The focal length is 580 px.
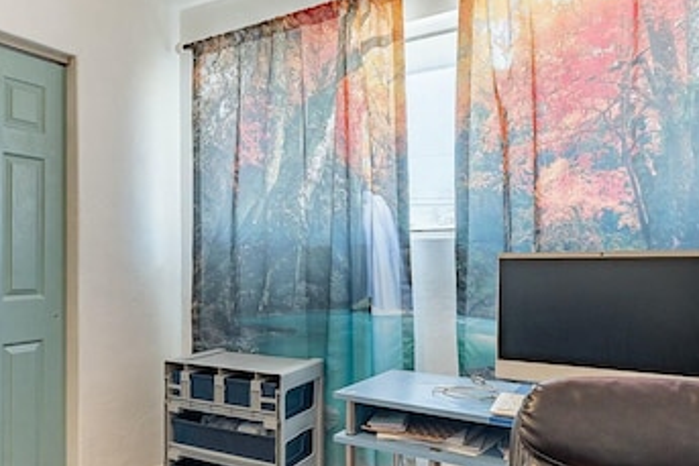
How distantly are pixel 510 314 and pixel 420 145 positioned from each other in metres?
0.96

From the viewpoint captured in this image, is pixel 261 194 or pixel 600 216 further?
pixel 261 194

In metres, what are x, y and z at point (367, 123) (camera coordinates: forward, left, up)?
(2.63, -0.07, 0.49)

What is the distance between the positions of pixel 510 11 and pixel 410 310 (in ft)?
4.10

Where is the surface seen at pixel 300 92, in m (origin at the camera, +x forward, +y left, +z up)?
(2.82, 0.25, 0.68)

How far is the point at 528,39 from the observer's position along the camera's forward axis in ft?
7.57

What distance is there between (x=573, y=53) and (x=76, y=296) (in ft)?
7.73

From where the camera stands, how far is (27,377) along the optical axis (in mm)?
2473

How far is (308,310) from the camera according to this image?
9.18 feet

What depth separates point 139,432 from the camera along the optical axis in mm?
2956

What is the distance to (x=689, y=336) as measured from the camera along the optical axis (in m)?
1.68

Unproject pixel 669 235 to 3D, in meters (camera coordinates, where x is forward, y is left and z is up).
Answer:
(2.07, -1.03, -0.01)

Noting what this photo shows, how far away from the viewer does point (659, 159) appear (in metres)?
2.10

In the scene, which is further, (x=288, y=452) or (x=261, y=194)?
(x=261, y=194)

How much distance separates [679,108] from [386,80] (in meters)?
1.09

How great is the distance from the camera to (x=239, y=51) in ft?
9.84

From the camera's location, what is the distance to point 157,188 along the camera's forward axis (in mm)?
3125

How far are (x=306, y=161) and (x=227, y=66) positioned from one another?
0.75m

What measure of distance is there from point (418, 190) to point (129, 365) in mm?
1723

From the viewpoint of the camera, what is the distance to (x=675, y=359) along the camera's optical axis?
169 cm
